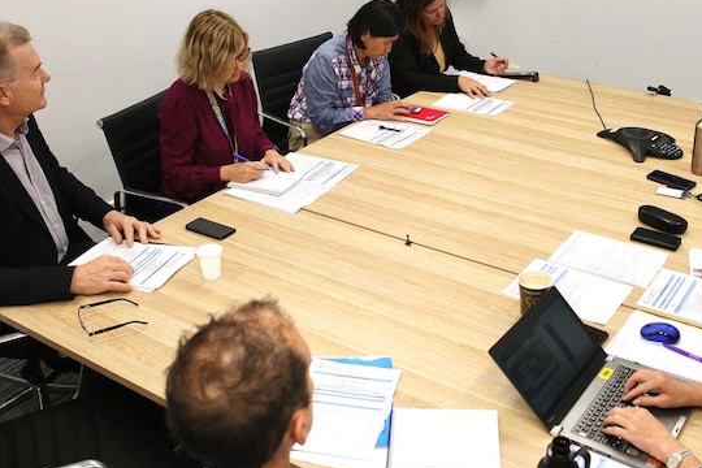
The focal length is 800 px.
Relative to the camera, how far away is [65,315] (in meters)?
2.29

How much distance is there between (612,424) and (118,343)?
4.09 feet

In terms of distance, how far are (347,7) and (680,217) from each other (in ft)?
11.3

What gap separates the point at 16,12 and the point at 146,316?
210 centimetres

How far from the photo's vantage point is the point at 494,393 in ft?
6.15

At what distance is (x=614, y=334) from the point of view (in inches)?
80.9

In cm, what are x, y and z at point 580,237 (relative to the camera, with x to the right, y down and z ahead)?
(74, 1, 254)

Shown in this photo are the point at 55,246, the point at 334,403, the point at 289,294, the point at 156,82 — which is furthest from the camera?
the point at 156,82

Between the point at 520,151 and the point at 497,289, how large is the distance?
112 centimetres

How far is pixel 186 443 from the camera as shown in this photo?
1.27 m

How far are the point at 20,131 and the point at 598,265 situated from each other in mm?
1867

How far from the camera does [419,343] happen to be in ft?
6.77

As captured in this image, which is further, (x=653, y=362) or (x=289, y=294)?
(x=289, y=294)

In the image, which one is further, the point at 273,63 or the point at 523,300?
the point at 273,63

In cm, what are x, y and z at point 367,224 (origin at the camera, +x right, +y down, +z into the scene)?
(6, -3, 270)

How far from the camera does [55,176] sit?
115 inches

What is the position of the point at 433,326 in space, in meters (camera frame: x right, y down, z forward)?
(0.22, 0.25, 2.13)

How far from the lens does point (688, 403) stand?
1766 millimetres

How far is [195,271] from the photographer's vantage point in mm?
2467

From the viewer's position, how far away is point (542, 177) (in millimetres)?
3004

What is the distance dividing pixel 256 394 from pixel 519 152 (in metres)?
2.21

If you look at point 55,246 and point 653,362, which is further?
point 55,246

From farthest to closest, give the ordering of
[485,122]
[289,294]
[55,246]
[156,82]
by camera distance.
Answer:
[156,82], [485,122], [55,246], [289,294]
